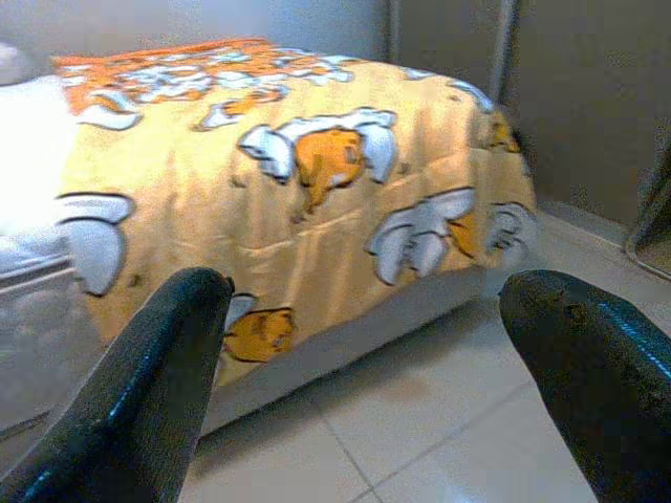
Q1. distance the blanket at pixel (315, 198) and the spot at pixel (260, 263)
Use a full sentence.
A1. The segment joining the blanket at pixel (315, 198) and the spot at pixel (260, 263) has a length of 14.5 cm.

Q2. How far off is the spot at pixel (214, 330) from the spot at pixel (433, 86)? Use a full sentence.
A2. The estimated distance from the spot at pixel (214, 330) to the spot at pixel (433, 86) is 93.2 cm.

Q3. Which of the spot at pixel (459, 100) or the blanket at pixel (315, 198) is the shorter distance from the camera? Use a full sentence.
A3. Measured from the camera, the closer of the spot at pixel (459, 100) and the blanket at pixel (315, 198) is the blanket at pixel (315, 198).

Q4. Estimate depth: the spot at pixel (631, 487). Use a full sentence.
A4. In this image, the depth of the spot at pixel (631, 487) is roughly 6.8 cm.

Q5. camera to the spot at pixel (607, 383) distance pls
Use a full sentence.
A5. The camera sees the spot at pixel (607, 383) at a depth of 7.0 cm.

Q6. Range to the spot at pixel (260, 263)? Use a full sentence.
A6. From the lens, the spot at pixel (260, 263) is about 70.3 cm away.

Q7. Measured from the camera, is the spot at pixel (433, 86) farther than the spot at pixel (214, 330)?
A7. yes

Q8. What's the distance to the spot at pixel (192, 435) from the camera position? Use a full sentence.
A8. The camera sees the spot at pixel (192, 435) at a depth of 7.9 cm.

